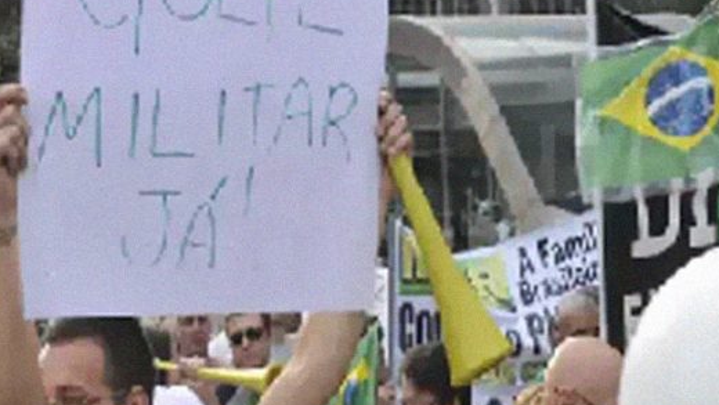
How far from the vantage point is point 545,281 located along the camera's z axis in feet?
32.9

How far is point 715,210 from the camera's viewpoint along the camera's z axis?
6.46 metres

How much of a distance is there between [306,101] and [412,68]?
21315 mm

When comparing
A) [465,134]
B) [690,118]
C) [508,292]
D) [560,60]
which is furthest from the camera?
[465,134]

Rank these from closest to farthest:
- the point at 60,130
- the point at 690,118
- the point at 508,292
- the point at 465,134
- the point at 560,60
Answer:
the point at 60,130
the point at 690,118
the point at 508,292
the point at 560,60
the point at 465,134

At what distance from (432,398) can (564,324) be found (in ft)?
3.98

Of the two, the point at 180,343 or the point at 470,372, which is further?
the point at 180,343

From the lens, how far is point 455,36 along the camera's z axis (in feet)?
72.6

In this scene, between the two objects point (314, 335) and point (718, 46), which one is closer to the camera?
point (314, 335)

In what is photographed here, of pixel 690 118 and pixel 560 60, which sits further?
pixel 560 60

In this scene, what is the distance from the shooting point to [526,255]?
1013cm

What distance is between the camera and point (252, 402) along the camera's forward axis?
964cm

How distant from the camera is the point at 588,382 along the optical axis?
5156mm

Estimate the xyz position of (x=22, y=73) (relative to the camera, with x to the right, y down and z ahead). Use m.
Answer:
(-0.49, -0.19, 3.82)

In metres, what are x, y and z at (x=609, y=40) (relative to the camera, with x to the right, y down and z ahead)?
(0.68, -0.44, 7.17)

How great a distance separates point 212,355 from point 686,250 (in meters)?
5.21

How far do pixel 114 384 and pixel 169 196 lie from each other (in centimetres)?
30

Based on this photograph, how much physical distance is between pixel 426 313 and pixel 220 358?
4.33 ft

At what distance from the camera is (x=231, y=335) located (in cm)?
1026

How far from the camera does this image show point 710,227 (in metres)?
6.41

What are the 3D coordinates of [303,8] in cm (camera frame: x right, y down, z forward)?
(-9, -30, 415)

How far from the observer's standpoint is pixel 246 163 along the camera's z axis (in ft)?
13.4

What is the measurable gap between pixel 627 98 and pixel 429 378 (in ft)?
4.07
